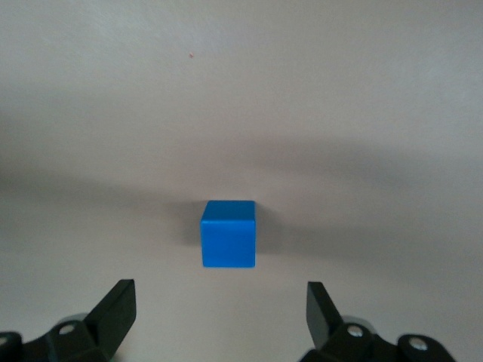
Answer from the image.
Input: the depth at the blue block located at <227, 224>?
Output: Around 26.2 cm.
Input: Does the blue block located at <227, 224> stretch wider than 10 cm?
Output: No.
